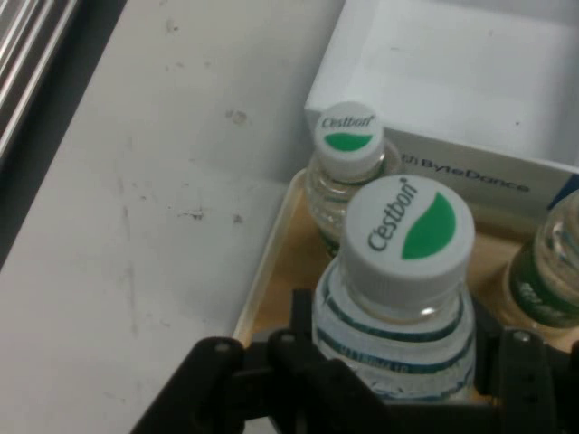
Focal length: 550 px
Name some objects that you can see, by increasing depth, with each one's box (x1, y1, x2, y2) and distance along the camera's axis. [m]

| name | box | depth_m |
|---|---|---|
| brown tray | [233, 171, 579, 352] | 0.426 |
| white cardboard box | [306, 0, 579, 229] | 0.442 |

